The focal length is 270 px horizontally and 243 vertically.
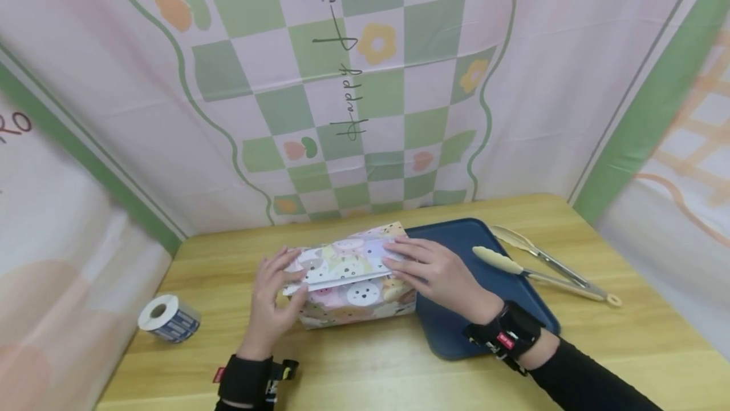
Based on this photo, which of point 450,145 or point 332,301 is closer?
point 332,301

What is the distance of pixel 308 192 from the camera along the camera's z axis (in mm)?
654

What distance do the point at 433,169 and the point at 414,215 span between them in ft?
0.493

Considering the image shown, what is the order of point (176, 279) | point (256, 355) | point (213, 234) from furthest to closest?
1. point (213, 234)
2. point (176, 279)
3. point (256, 355)

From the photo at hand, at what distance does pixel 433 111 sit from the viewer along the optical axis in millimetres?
502

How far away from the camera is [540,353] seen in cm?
33.5

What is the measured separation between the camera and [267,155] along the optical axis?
551 millimetres

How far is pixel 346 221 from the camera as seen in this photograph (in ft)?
2.446

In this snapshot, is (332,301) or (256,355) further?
(332,301)

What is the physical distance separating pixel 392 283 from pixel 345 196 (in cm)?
31.4

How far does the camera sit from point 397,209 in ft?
2.410

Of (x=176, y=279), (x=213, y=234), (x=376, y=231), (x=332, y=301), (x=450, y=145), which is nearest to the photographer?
(x=332, y=301)

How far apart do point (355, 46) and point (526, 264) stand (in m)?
0.541

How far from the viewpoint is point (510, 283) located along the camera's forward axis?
540 mm

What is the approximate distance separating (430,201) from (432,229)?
0.094 metres

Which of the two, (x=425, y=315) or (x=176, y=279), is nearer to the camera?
(x=425, y=315)

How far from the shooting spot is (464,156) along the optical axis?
61.2cm

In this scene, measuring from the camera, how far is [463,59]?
0.436 meters

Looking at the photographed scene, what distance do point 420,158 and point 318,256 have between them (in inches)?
13.02

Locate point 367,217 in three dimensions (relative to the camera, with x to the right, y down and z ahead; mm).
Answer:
(44, 38, 749)

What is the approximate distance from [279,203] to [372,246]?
1.130ft

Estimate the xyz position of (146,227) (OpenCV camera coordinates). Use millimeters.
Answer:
(-464, 55, 617)

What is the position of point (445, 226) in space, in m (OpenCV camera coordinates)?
(0.228, 0.058, 0.660)
